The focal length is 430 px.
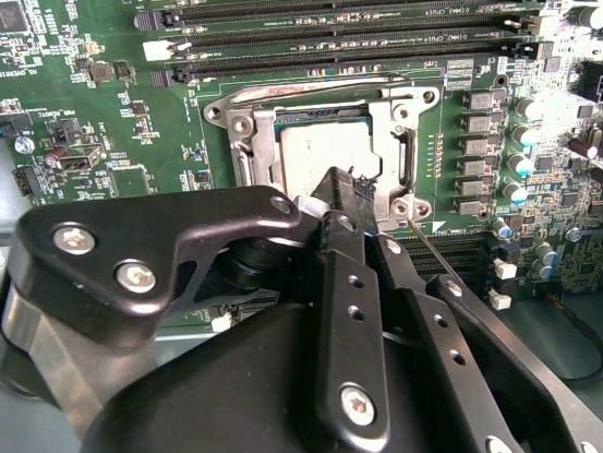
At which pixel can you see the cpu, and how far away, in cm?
(313,155), 19.2 cm

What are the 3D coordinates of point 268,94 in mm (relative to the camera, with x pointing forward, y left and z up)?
(185, 14, 57)

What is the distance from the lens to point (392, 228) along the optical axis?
21.7 centimetres

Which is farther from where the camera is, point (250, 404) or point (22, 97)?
point (22, 97)

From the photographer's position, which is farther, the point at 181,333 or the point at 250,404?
the point at 181,333

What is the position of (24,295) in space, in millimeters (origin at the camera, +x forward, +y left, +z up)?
(70, 45, -11)

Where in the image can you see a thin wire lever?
(434, 249)

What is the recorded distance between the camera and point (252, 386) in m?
0.069

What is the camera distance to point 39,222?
0.073 meters

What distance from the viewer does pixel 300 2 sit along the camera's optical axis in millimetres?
166

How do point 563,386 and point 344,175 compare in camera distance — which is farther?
point 344,175

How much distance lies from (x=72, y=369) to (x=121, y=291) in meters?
0.013

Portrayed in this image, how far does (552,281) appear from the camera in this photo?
0.238 metres

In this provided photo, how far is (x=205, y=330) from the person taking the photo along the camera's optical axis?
0.245m

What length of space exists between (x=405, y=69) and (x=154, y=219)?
135 mm

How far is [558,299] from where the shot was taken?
0.777ft

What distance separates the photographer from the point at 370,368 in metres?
0.072

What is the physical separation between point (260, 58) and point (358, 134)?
52mm

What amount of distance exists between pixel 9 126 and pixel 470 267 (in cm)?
22.9
